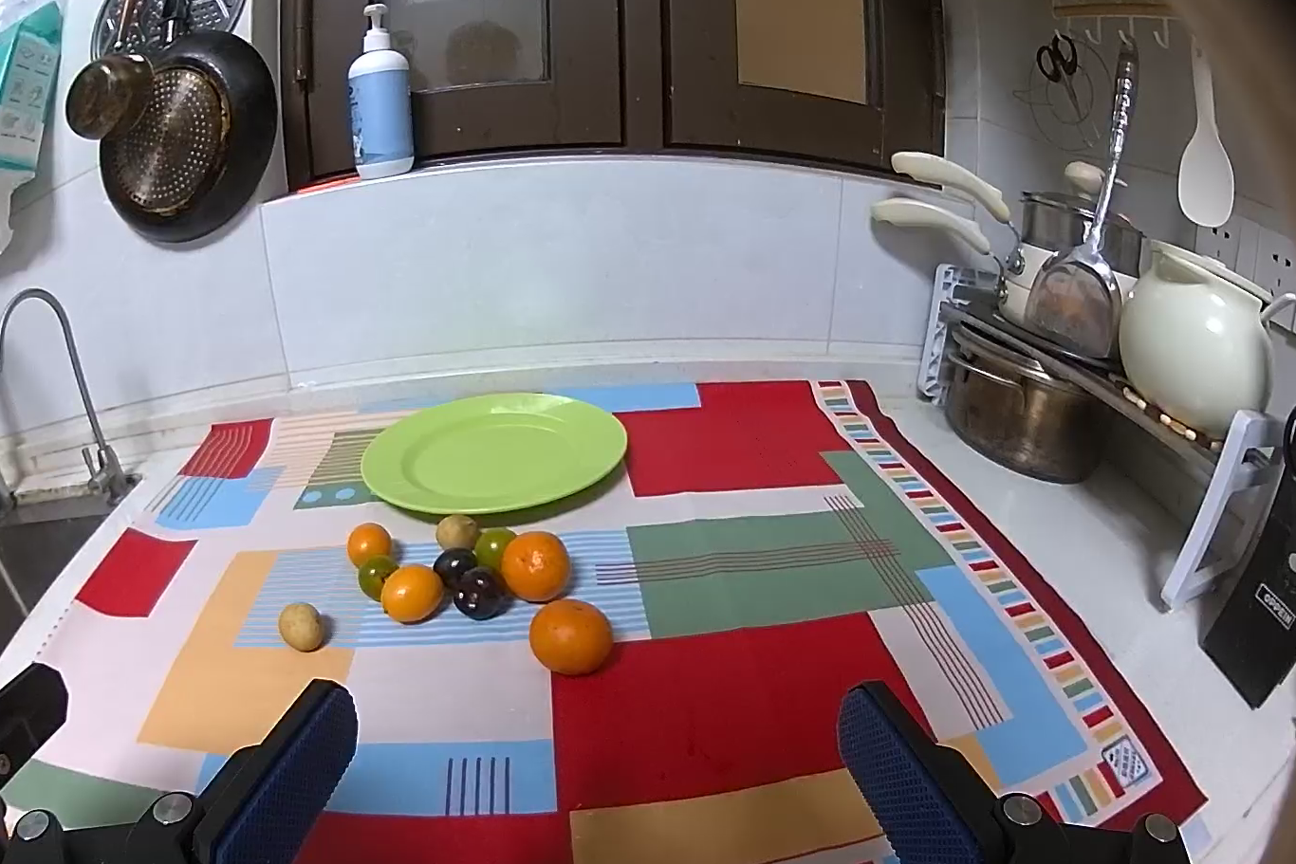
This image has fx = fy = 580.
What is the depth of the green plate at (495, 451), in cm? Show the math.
True size ≈ 21.8 cm
Opposite edges: (361, 475), (626, 433)
Size in the image = √((626 - 361)² + (475 - 433)²) = 268 px
Distance from the camera = focal length · true size / size in the image = 580 · 21.8 / 268 = 47.2 cm
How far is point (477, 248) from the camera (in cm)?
50.5
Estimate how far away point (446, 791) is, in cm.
23.1
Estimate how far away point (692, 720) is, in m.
0.264
